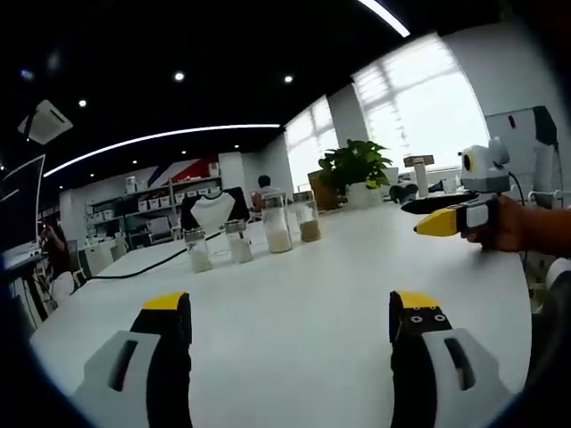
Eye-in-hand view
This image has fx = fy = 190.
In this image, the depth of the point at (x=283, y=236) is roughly 0.40 metres.
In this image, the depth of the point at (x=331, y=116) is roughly 2.95 metres.
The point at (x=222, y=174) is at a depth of 4.95 metres.
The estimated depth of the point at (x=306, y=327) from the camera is 0.15 metres.
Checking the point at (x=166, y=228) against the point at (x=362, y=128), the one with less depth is the point at (x=362, y=128).
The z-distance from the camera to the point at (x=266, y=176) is 3.05 metres.
